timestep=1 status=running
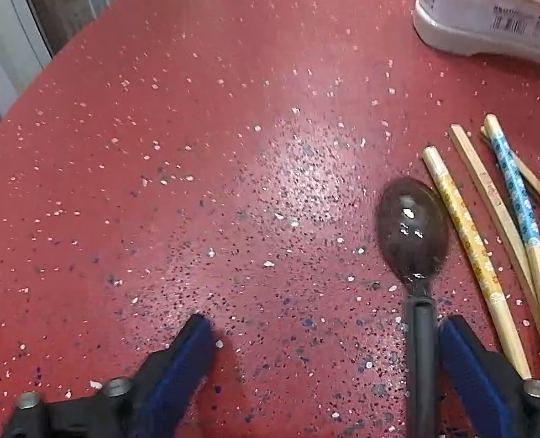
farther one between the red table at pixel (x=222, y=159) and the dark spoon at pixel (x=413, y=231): red table
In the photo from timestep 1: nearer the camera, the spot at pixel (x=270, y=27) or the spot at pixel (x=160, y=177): spot at pixel (x=160, y=177)
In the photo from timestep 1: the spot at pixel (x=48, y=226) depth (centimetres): 16.9
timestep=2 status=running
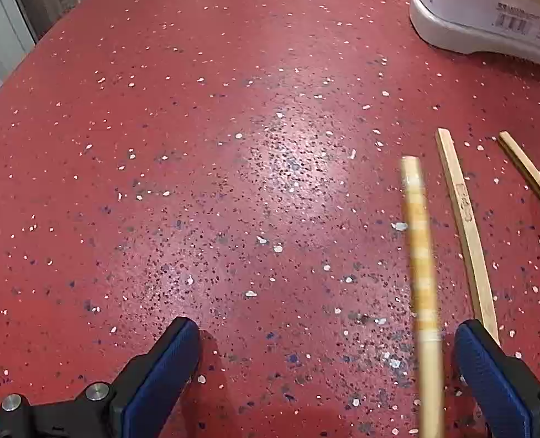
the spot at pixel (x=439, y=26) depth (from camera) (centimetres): 18.7
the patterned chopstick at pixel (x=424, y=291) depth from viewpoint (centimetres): 11.9
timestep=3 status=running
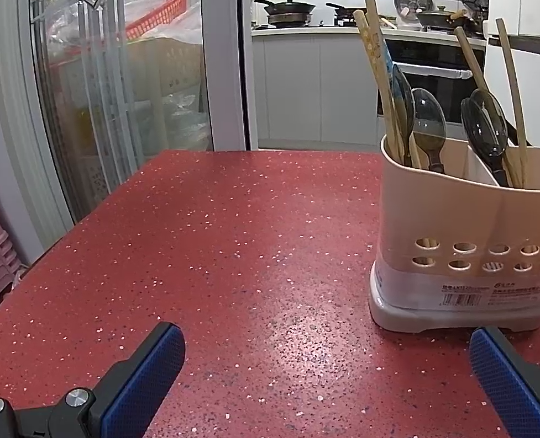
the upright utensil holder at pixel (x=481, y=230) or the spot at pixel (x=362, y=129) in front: upright utensil holder at pixel (x=481, y=230)
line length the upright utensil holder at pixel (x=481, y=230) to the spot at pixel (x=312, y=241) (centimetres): 19.7
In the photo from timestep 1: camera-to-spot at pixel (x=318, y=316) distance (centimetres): 12.3
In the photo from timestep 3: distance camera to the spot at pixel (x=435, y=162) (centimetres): 22.5
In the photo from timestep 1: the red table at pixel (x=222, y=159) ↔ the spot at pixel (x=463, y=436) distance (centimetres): 16.5
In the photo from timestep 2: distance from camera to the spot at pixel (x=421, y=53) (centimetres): 19.8
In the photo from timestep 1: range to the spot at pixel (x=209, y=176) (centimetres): 16.9
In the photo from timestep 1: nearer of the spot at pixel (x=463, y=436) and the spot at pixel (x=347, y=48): spot at pixel (x=463, y=436)
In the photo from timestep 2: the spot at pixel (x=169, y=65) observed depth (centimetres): 21.2
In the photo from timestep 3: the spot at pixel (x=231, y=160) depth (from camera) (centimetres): 58.8
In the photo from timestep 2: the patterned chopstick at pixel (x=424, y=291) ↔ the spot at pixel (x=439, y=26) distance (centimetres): 18.6
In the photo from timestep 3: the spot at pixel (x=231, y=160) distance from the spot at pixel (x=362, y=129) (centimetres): 157.1
